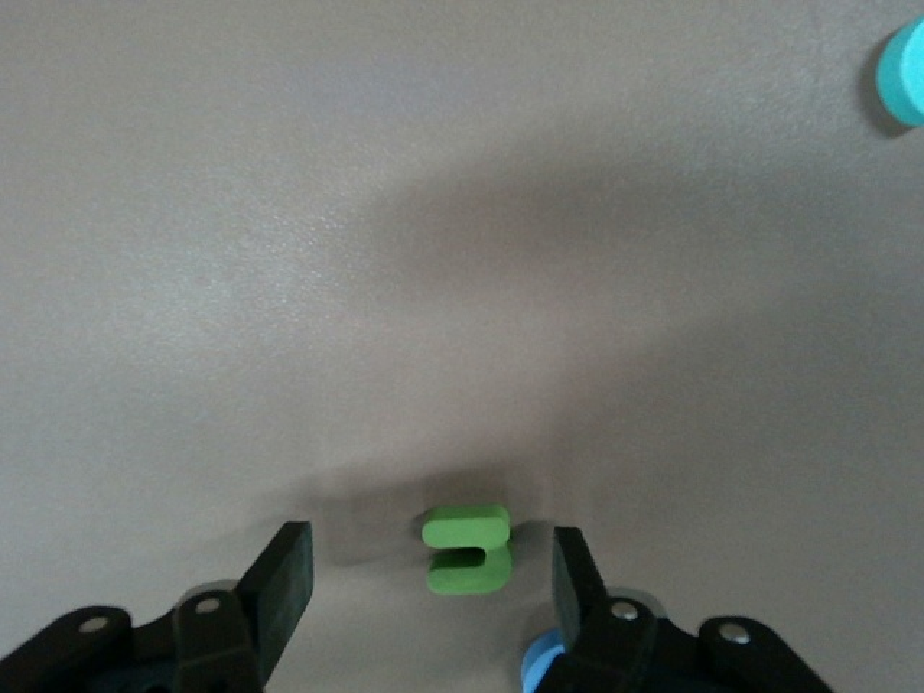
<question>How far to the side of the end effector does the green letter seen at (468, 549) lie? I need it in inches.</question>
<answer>0.4 in to the right</answer>
